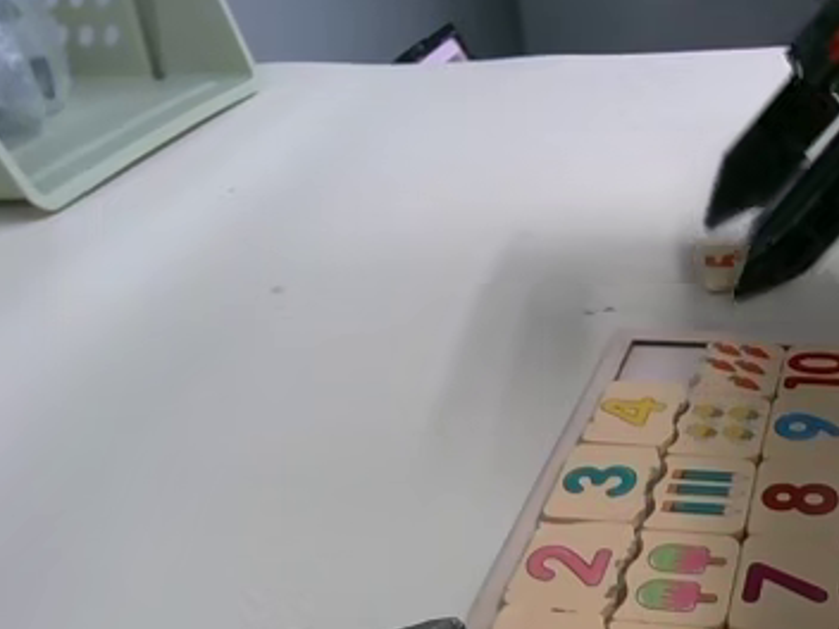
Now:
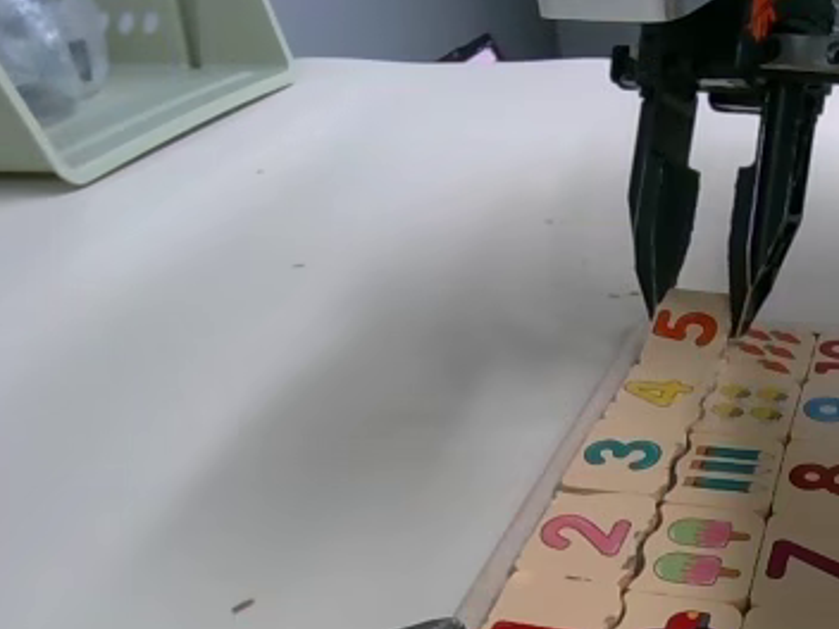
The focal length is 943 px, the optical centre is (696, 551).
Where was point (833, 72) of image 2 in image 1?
moved
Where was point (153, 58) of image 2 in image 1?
[116, 70]
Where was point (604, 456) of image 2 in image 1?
[582, 484]
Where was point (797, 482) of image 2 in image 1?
[769, 503]
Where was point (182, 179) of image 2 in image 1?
[154, 201]
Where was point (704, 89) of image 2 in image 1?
moved
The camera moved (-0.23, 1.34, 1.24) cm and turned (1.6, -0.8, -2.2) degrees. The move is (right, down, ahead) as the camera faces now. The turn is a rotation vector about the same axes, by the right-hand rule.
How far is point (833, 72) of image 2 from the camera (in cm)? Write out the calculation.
Same point in image 1: it moved, so can't triangulate
Depth ≈ 27.9 cm
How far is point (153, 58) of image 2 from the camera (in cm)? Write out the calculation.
Same point in image 1: (116, 70)
Lens distortion: too large to triangulate
Depth ≈ 64.5 cm
